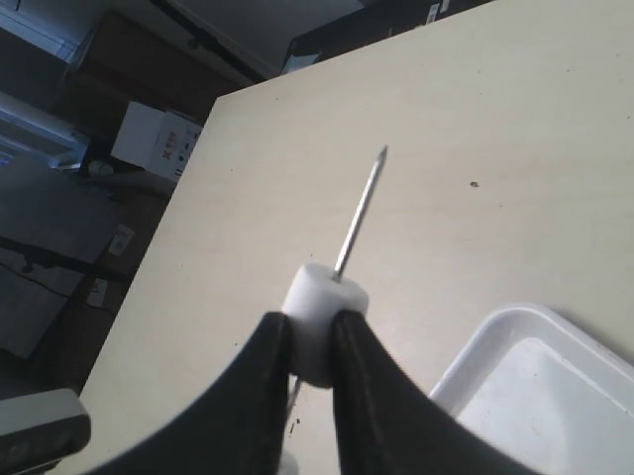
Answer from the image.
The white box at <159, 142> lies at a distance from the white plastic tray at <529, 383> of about 1.504 m.
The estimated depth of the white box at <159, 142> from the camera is 1.598 m.
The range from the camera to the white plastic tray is 0.271 m.
